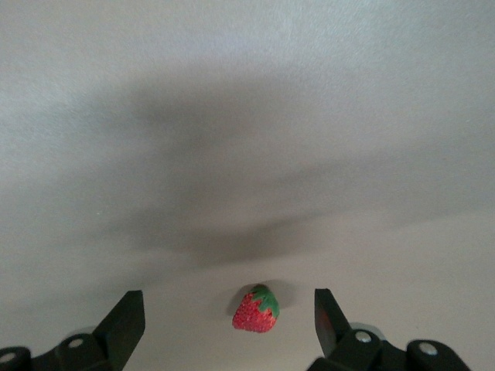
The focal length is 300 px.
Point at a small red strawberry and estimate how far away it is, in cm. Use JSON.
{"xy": [257, 313], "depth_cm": 23.0}
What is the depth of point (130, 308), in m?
0.132
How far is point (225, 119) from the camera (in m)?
0.191
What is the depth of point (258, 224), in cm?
22.0
